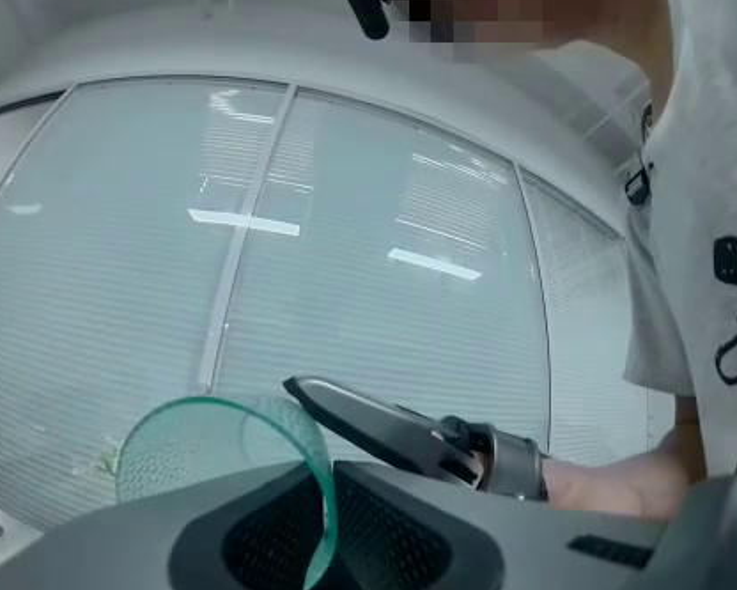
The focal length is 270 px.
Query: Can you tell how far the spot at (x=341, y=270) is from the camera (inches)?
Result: 28.9 inches
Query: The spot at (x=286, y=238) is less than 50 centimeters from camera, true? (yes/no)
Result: No
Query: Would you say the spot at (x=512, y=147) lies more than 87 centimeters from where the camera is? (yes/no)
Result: Yes
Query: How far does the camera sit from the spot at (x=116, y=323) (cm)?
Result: 47.9 centimeters
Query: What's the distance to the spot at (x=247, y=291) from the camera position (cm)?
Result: 62.4 centimeters
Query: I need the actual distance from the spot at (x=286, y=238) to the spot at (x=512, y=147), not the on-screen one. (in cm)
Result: 135.1 centimeters
